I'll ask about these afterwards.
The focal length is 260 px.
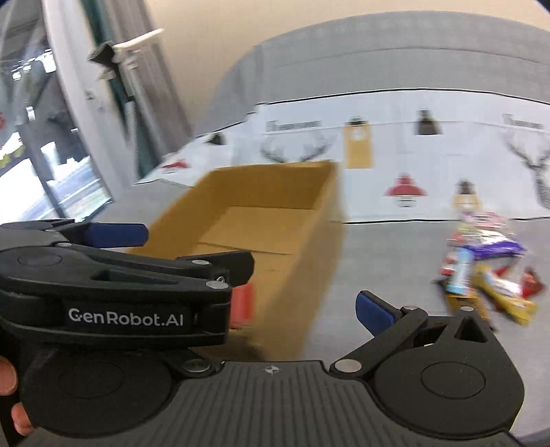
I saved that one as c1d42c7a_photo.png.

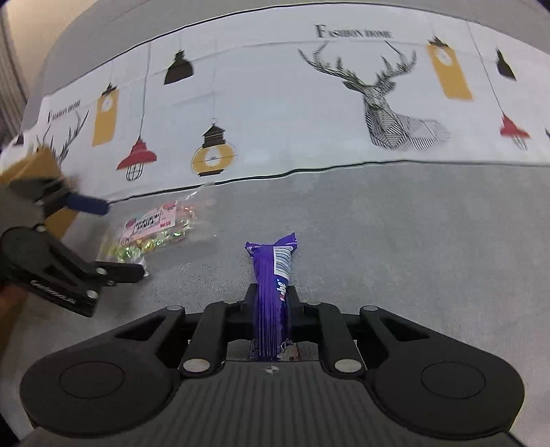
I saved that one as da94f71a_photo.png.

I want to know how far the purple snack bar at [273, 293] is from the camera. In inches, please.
5.2 inches.
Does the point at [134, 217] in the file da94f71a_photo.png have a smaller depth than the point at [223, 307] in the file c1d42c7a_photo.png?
Nope.
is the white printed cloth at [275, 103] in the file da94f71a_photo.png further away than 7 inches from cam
Yep.
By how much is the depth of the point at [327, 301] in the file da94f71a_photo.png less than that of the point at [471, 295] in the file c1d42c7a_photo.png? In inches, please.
3.8 inches.
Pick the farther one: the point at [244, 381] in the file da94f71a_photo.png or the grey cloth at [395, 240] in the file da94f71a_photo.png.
The grey cloth at [395, 240] in the file da94f71a_photo.png.
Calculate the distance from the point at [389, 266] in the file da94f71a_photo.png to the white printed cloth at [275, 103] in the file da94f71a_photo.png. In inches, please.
10.3 inches.
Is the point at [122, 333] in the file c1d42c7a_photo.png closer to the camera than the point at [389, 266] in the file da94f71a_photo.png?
Yep.
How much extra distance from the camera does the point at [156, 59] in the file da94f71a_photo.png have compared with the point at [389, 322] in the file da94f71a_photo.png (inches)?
10.7 inches.
